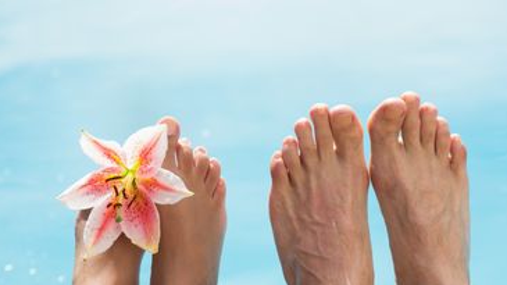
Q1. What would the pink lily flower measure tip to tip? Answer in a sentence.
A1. The maximum extent of the pink lily flower is roughly 13.5 centimetres.

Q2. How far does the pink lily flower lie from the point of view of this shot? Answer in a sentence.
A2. The camera depth at the pink lily flower is 107.2 centimetres.

